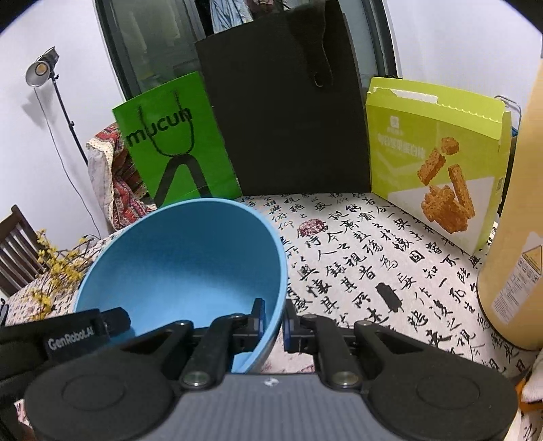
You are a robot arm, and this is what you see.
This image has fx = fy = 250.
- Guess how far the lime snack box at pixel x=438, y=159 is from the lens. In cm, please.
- 25 centimetres
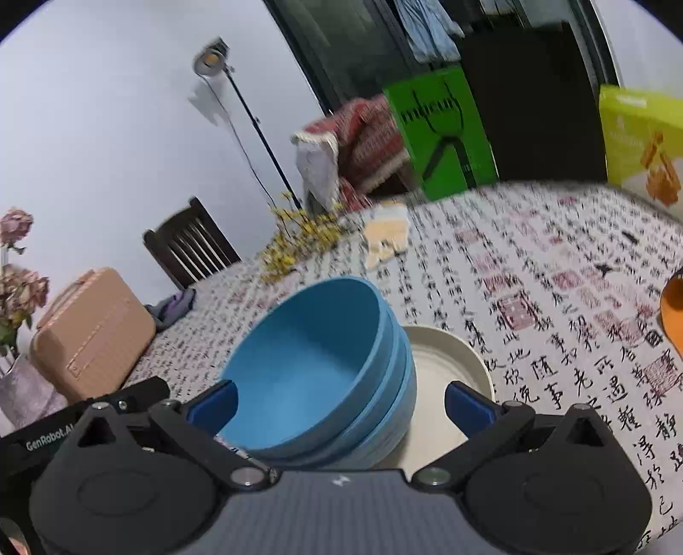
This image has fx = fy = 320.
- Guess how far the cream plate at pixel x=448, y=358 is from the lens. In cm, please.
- 28 centimetres
